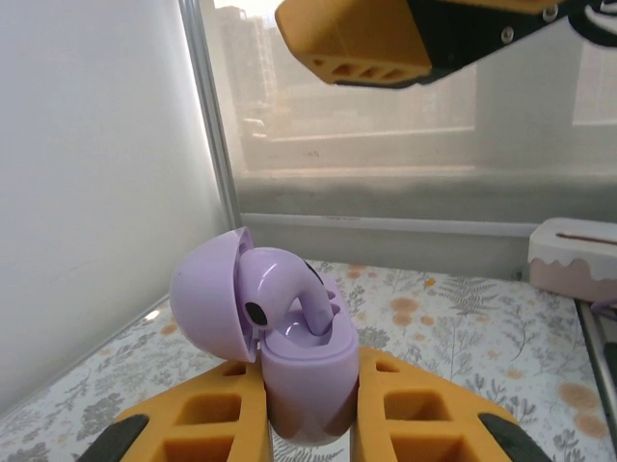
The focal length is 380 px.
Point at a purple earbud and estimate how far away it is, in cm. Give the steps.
Position in the image: (273, 276)
Opposite edges: (282, 321), (289, 252)
Apparent span = √((289 − 282)² + (321 − 252)²) = 69 px
True span ≈ 1.4 cm
Depth = focal length × true span / apparent span = 380 × 1.4 / 69 = 7.7 cm
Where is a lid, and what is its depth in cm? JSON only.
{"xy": [208, 315], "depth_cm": 7.2}
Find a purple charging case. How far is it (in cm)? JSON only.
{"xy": [311, 371], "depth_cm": 6.9}
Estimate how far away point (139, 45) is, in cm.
73.6
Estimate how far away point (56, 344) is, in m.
0.64
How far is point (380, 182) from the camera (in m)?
0.84
